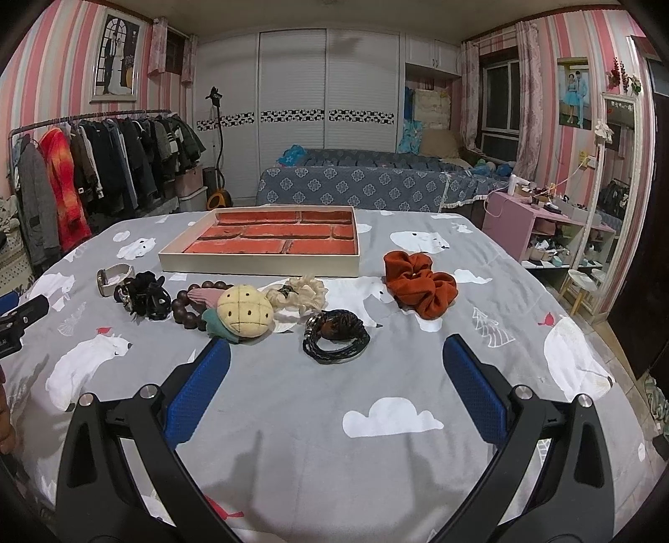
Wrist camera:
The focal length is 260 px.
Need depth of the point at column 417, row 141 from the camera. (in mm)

~3241 millimetres

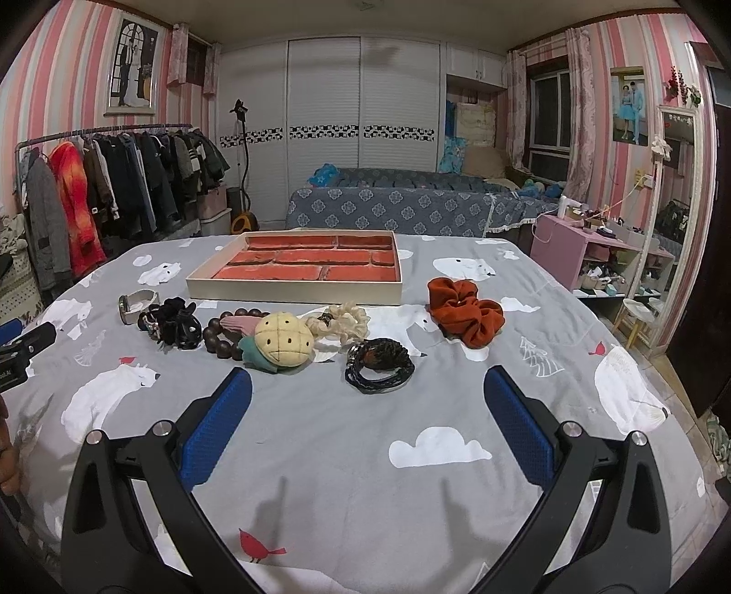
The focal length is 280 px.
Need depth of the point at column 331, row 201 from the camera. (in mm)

~1604 millimetres

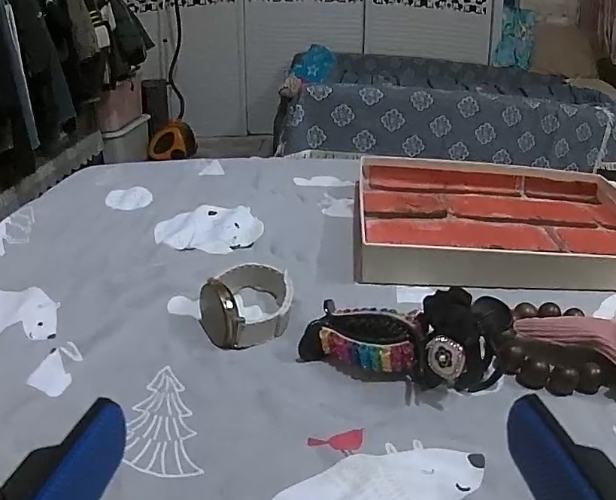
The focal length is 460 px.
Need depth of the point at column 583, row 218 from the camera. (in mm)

~480 millimetres

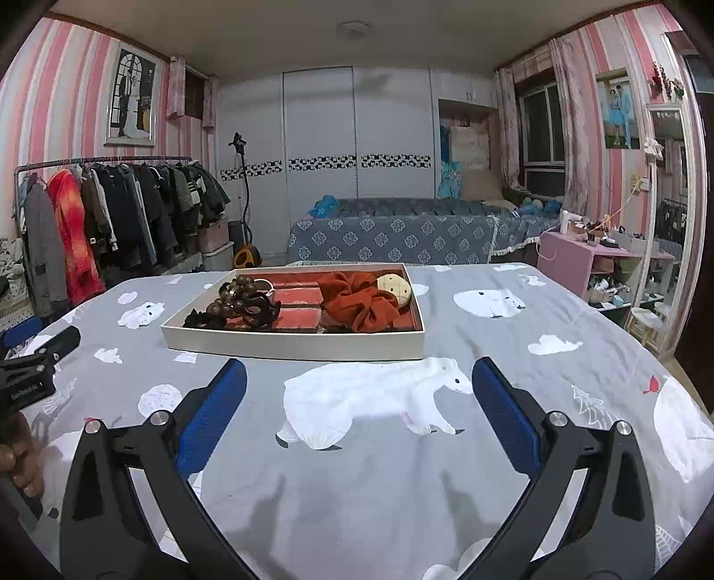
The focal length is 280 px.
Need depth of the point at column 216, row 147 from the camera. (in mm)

~3123 millimetres

